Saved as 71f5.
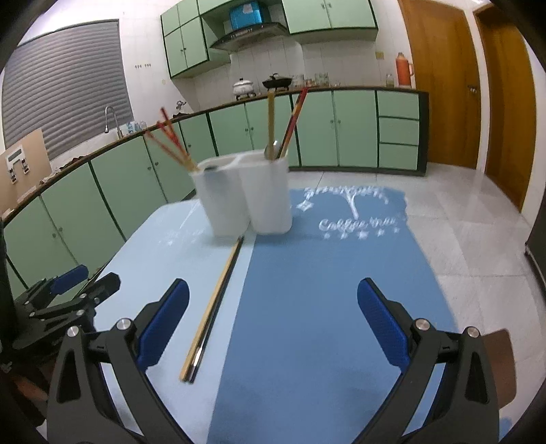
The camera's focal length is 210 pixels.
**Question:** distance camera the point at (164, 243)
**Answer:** 367 millimetres

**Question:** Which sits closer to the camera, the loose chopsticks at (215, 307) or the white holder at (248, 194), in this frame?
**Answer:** the loose chopsticks

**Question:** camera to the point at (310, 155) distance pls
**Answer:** 1842 millimetres

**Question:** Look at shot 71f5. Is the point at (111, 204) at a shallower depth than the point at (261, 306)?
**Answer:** no

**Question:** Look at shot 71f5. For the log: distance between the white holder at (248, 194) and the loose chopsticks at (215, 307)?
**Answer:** 165 millimetres

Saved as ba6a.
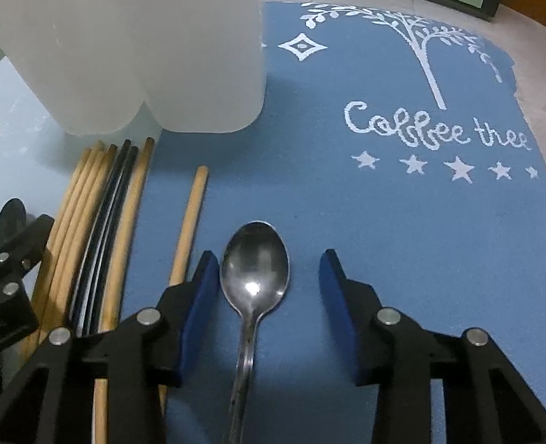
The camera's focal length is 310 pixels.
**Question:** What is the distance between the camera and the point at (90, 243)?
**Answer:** 132 millimetres

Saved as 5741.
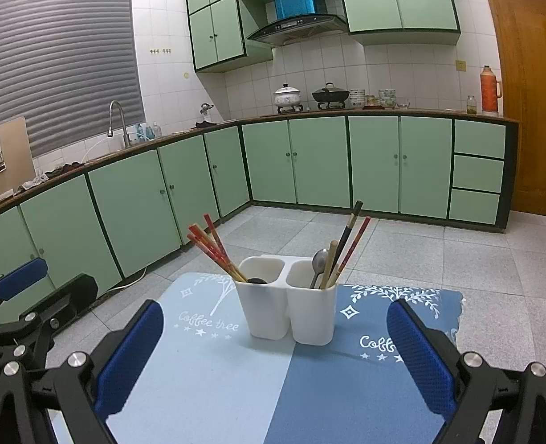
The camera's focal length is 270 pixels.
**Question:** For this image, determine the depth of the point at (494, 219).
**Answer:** 1404 millimetres

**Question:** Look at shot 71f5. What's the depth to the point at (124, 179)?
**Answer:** 1213 millimetres

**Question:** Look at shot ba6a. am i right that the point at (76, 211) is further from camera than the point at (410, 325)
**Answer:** yes

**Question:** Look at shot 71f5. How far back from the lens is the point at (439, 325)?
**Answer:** 150 millimetres

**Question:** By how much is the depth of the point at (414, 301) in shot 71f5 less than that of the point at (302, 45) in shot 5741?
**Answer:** 1928 millimetres

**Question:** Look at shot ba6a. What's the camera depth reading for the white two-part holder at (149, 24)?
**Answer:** 93 millimetres

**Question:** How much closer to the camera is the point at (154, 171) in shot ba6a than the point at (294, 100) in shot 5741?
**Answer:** 1960 millimetres

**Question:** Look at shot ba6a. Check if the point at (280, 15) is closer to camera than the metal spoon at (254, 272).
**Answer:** no

